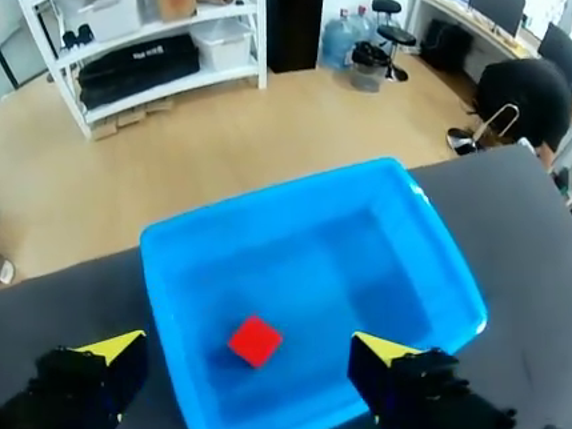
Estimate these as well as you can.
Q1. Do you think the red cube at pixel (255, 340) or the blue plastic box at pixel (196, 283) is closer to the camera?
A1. The red cube.

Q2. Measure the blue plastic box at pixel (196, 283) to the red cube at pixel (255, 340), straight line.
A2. About 7.7 cm.

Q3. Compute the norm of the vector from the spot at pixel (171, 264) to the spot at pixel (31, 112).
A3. About 249.8 cm.

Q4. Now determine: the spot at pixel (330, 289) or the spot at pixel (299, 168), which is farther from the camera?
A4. The spot at pixel (299, 168).

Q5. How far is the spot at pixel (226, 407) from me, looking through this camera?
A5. About 18.0 cm.

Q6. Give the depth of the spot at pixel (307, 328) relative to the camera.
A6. About 22.2 cm.

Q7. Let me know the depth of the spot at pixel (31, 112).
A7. About 147.2 cm.

